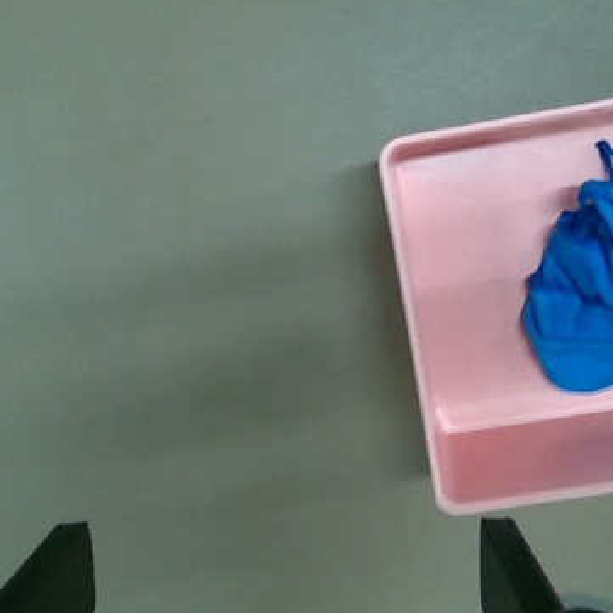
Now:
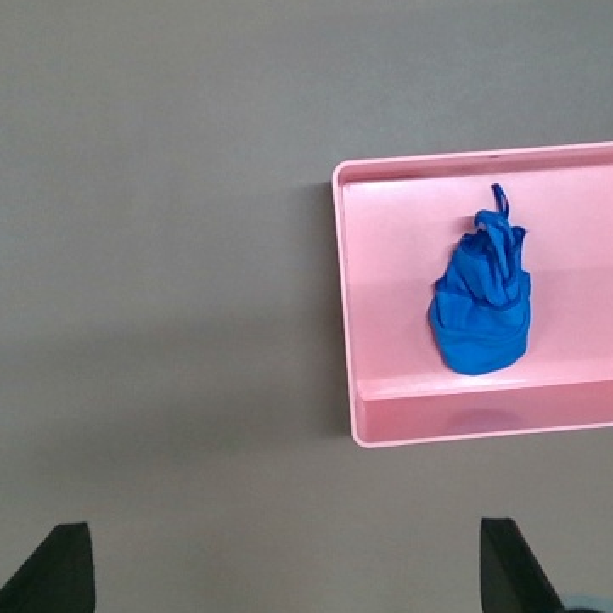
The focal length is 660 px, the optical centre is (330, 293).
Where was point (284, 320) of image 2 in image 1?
[336, 342]
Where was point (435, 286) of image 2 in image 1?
[528, 283]
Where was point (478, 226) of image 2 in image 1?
[582, 202]
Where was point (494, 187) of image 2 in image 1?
[601, 145]
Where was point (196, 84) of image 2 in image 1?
[191, 51]
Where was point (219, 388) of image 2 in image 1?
[264, 430]
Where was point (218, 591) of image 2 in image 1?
out of view
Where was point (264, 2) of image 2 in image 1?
out of view
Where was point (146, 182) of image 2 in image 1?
[145, 186]
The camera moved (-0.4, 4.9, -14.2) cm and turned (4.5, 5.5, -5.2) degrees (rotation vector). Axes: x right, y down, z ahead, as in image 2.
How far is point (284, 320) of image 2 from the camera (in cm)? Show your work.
In image 1: (336, 342)
Lens distortion: small
Without the rotation = (336, 342) rotated by (-4.5, -5.5, 5.2) degrees = (265, 392)
Shift in y = 392 - 320 = 72 px
Pixels from centre = 392 - 293 = 99 px
Depth = (focal length * move down - pixels from centre * move ahead) / shift = (660 * 4.9 - 99 * (-14.2)) / 72 = (3234 - (-1405.8)) / 72 = 4639.8 / 72 = 64.4 cm
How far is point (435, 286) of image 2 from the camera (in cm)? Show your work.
In image 1: (528, 283)
Lens distortion: small
Without the rotation = (528, 283) rotated by (-4.5, -5.5, 5.2) degrees = (459, 349)
Shift in y = 349 - 286 = 63 px
Pixels from centre = 349 - 293 = 56 px
Depth = (focal length * move down - pixels from centre * move ahead) / shift = (660 * 4.9 - 56 * (-14.2)) / 63 = (3234 - (-795.2)) / 63 = 4029.2 / 63 = 64.0 cm
